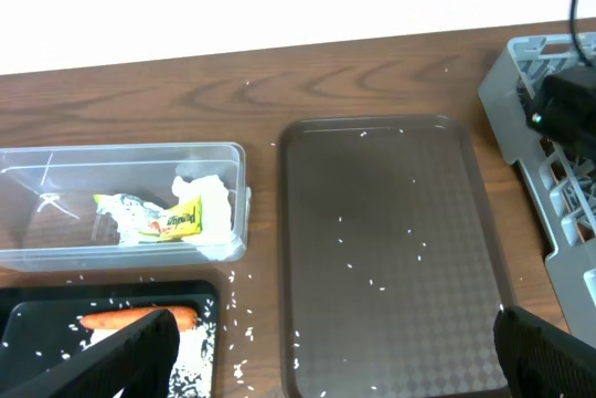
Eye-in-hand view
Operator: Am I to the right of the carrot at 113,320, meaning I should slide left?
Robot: yes
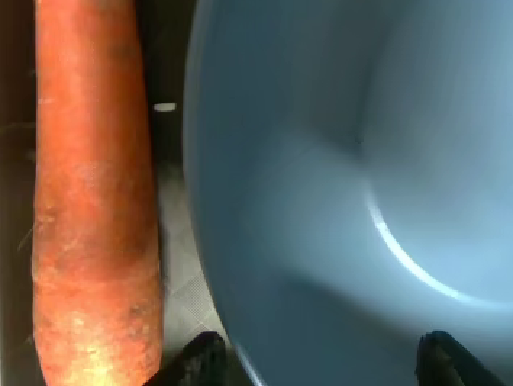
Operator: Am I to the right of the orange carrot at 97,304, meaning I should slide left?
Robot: yes
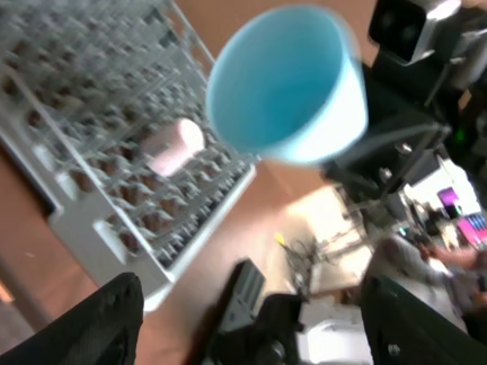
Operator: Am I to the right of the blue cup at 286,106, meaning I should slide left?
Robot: no
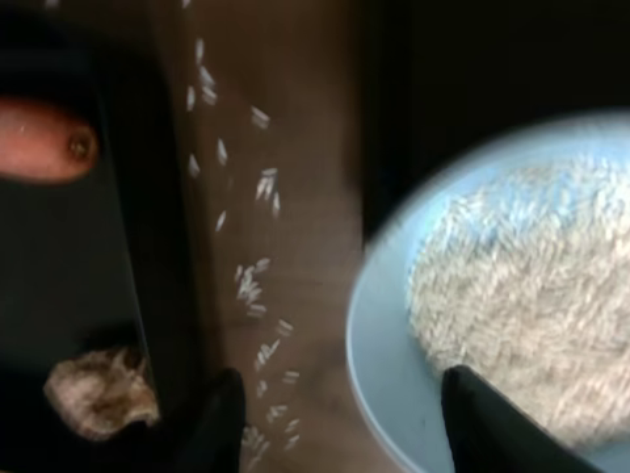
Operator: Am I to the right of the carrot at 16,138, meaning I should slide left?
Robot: yes
